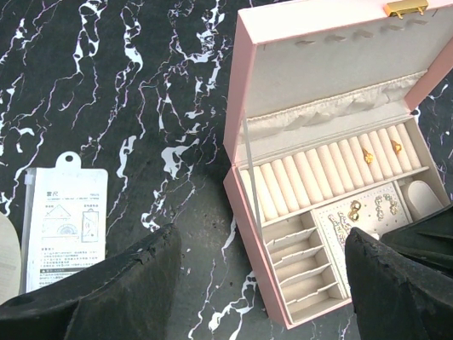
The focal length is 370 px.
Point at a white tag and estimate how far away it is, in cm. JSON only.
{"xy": [65, 225], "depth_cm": 39.2}
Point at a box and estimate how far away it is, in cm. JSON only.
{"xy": [345, 55], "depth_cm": 30.5}
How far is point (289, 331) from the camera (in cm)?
43.4
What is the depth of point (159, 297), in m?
0.121
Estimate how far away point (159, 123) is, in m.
0.444
